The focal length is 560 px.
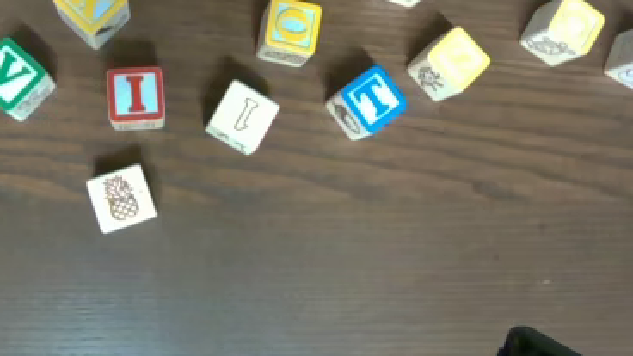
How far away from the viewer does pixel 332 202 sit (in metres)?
0.351

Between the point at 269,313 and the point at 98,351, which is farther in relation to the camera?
the point at 269,313

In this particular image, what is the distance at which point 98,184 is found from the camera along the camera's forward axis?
0.929 feet

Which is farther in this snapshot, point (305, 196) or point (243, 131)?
point (305, 196)

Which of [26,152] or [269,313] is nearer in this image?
[26,152]

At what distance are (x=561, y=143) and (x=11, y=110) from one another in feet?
1.130

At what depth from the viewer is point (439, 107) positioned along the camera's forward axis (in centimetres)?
37.5

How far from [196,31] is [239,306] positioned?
0.168m

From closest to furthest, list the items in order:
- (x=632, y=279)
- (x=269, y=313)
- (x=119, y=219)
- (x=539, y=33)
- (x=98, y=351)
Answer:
(x=119, y=219)
(x=98, y=351)
(x=269, y=313)
(x=539, y=33)
(x=632, y=279)

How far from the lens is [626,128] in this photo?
1.354 ft

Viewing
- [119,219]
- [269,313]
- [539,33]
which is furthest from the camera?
[539,33]

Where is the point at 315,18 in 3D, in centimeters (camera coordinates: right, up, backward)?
(-0.1, 9.2, -32.3)

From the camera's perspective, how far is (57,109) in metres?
0.308

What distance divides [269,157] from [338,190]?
47 millimetres

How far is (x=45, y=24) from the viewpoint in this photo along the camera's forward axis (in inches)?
12.15

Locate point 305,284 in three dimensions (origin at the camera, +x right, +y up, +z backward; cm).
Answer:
(-0.8, -6.4, -34.3)

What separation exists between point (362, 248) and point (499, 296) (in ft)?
0.314

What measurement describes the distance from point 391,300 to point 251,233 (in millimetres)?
96

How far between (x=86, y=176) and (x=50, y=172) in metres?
0.021

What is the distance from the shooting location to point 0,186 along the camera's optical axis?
29.6 centimetres

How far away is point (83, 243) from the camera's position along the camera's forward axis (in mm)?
308

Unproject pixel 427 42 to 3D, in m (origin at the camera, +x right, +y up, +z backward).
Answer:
(0.070, 0.089, -0.376)

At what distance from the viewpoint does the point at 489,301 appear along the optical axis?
37.6cm
